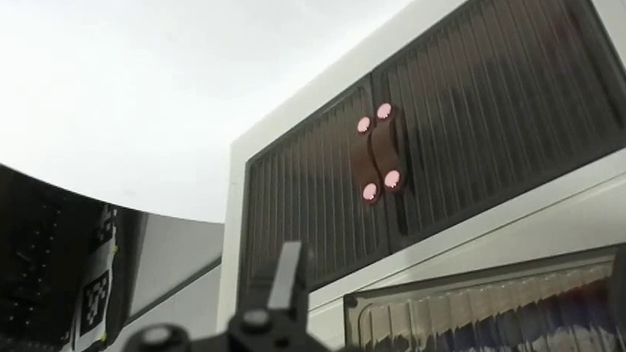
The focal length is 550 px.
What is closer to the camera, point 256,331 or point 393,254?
point 256,331

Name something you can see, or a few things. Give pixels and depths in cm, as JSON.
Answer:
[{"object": "door", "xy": [497, 328], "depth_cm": 33.3}]

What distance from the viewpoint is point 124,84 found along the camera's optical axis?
0.620m

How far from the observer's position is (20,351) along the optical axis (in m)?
1.762

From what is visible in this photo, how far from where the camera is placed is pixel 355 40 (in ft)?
1.895

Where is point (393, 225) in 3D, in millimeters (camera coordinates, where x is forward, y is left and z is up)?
(424, -62, -38)

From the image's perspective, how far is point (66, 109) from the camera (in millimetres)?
650

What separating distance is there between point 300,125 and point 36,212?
1.642 m

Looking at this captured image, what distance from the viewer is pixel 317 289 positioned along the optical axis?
457mm

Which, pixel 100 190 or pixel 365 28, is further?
pixel 100 190

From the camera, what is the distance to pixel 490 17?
43.8 centimetres

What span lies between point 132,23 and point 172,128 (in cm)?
15.6

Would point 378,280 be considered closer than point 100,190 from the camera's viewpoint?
Yes

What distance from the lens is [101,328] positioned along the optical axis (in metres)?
1.838

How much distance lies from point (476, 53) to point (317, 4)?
0.580 ft

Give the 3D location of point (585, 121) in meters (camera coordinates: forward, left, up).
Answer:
(0.339, -0.172, 0.034)

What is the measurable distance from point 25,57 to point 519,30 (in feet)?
1.564

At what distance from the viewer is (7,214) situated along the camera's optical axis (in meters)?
1.867
